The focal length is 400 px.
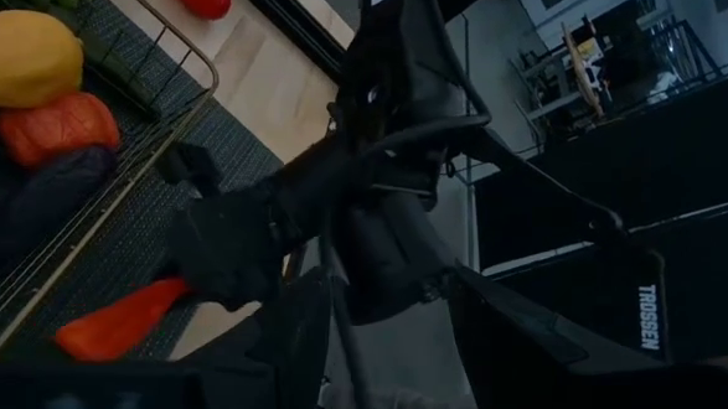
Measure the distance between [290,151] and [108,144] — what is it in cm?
27.2

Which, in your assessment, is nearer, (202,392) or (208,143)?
(202,392)

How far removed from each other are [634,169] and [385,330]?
1704mm

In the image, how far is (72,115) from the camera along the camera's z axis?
308mm

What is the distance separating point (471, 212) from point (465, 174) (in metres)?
0.378

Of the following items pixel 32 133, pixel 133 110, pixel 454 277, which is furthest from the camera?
pixel 133 110

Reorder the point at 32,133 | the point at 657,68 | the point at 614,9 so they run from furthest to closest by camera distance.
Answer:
the point at 614,9
the point at 657,68
the point at 32,133

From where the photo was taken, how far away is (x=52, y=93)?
293mm

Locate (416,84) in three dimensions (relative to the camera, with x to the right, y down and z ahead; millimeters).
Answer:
(29, -66, 225)

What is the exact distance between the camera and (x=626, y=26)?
4.837 meters

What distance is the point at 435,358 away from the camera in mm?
2166

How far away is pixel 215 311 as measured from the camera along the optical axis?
0.407 meters

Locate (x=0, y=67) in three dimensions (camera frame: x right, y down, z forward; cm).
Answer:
(-23.8, -9.0, 25.8)

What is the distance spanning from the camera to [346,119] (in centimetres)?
24.5

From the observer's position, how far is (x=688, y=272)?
5.984 feet

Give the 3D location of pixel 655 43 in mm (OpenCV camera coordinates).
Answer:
(3369, -1856, 4709)

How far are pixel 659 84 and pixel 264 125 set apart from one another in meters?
5.051

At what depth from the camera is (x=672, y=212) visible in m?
2.038

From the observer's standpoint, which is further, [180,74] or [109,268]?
[180,74]

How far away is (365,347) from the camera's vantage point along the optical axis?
1804mm

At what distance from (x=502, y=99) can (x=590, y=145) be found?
202.4 cm

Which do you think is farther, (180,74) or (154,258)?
(180,74)

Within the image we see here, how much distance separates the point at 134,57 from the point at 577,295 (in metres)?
2.355
